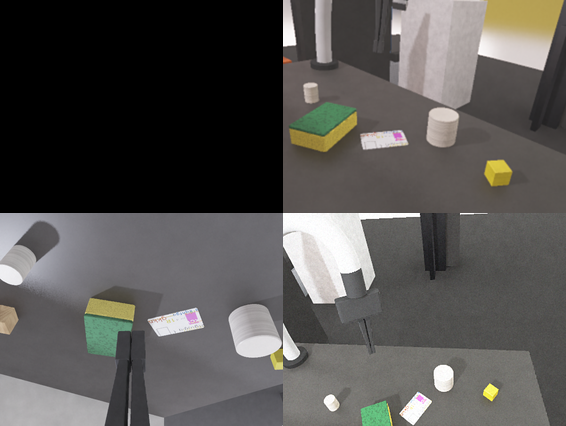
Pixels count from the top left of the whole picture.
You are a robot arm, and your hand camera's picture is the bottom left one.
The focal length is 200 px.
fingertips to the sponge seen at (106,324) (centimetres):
15.7
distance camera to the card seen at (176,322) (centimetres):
35.1
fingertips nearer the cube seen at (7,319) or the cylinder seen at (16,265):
cylinder
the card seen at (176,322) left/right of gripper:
right
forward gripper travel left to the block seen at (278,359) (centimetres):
11.6
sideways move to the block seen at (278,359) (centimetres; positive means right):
26.1
